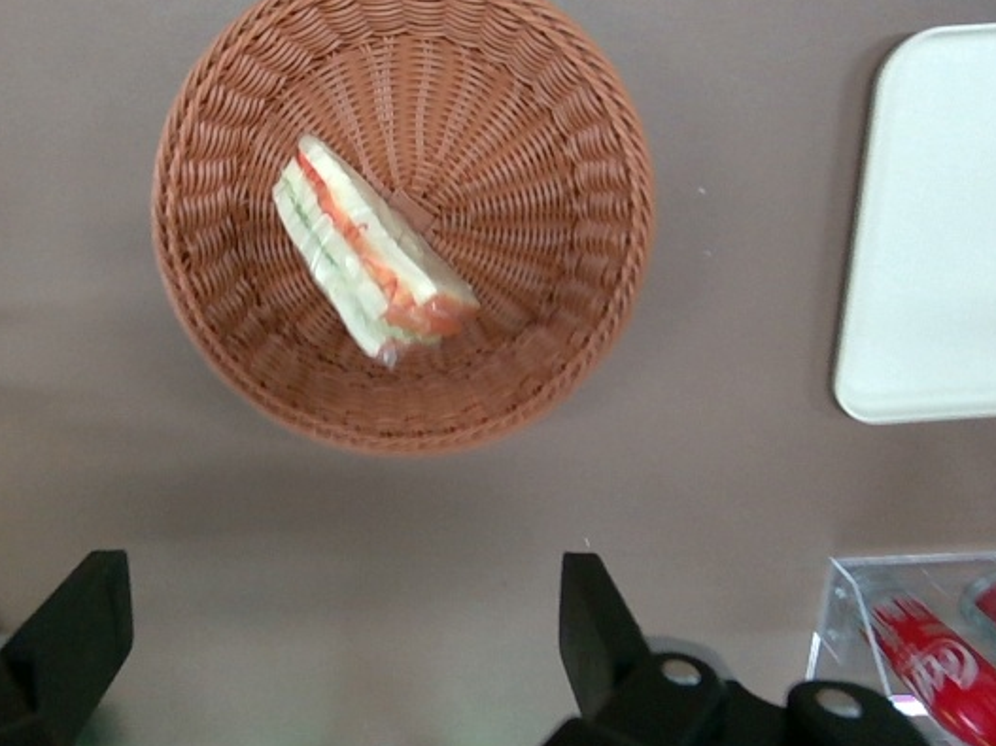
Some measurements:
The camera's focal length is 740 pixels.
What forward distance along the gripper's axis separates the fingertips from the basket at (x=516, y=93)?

0.312 m

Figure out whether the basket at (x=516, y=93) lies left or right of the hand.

right

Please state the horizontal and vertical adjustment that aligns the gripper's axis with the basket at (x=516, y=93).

right: 0.082 m, up: 0.147 m

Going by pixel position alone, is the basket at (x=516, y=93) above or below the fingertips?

above

